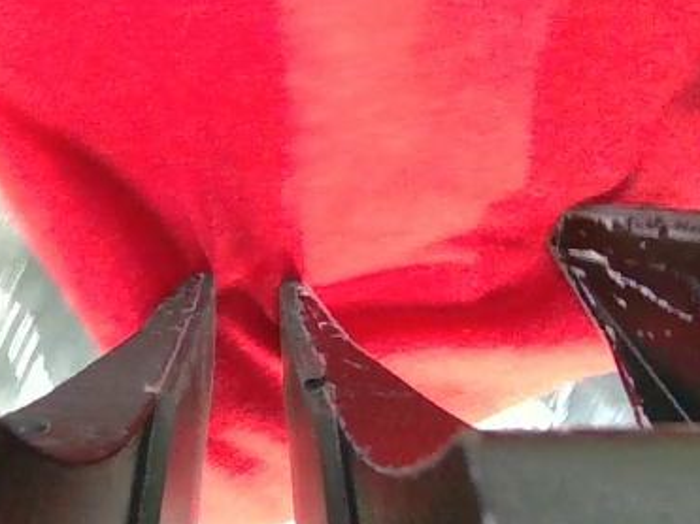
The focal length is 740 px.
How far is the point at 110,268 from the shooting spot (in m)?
0.141

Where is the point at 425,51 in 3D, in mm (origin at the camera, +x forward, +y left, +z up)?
(143, -14, 41)

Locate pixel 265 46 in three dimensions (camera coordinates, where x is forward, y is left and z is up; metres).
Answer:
(0.132, 0.016, 0.040)

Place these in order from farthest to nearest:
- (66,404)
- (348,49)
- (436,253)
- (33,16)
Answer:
1. (436,253)
2. (348,49)
3. (33,16)
4. (66,404)

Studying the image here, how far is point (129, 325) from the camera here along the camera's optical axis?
148 millimetres

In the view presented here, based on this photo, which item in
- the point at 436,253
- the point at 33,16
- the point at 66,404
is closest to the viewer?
the point at 66,404

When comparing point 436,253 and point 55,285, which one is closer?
point 55,285

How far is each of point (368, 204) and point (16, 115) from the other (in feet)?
0.236

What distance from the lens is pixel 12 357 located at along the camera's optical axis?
15.5 centimetres

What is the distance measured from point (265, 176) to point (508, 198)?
55 millimetres

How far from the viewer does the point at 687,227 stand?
0.452 feet

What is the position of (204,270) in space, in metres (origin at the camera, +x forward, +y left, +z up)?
(0.149, 0.030, -0.002)

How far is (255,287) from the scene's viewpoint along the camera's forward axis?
15.6cm

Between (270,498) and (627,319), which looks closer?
(627,319)

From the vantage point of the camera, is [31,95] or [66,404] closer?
[66,404]

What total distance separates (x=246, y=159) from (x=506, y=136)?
0.183 feet

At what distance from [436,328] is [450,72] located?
6.1 cm

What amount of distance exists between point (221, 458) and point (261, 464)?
1.0 centimetres

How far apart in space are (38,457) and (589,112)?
14.5 centimetres

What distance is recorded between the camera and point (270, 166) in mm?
143

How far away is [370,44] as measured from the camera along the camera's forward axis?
139mm

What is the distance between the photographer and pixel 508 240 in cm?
17.3

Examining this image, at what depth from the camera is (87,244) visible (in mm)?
137
